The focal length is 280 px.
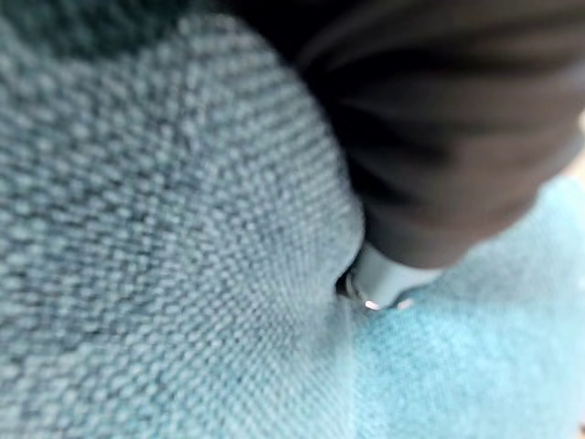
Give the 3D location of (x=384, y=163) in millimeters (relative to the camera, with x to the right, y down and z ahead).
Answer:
(18, -16, 62)

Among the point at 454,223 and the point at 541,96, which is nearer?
the point at 541,96

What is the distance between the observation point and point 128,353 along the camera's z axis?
0.183 feet

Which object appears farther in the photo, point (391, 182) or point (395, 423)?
point (395, 423)

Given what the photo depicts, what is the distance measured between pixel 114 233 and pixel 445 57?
0.062 metres

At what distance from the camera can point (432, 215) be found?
0.067 m

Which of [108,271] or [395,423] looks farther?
[395,423]

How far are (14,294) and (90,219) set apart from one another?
0.63 inches

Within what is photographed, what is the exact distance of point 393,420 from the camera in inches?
3.37

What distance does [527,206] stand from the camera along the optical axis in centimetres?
7.0

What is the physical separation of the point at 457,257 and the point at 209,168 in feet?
0.221

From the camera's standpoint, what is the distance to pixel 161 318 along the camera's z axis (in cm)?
5.9

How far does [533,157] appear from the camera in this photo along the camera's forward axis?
0.183ft

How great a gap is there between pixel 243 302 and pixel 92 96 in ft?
0.164

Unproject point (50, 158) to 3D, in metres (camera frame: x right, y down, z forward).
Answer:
(-0.039, -0.012, 0.045)

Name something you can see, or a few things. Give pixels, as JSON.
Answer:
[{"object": "blue weave", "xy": [164, 256]}]

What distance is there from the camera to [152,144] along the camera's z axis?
0.052m

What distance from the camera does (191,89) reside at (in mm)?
52
